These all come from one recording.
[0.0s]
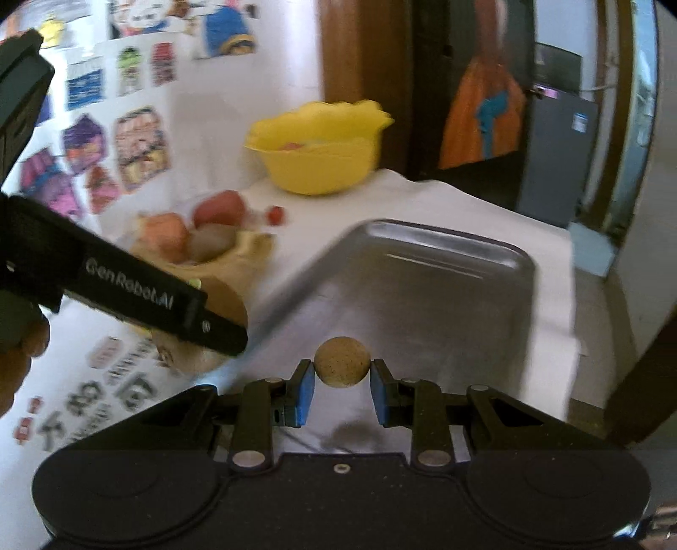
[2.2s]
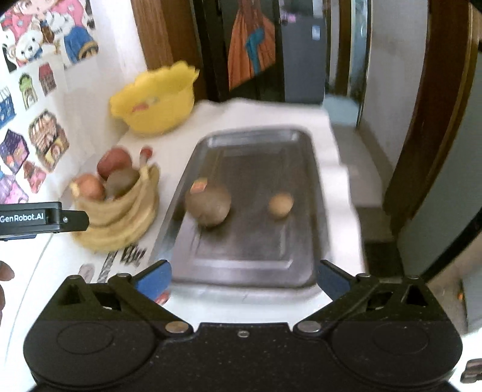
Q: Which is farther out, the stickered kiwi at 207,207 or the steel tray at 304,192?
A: steel tray
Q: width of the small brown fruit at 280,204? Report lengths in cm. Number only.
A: 2.8
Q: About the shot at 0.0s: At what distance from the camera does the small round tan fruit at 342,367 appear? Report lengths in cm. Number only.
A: 14.2
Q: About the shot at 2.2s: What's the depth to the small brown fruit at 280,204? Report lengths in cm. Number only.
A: 26.5
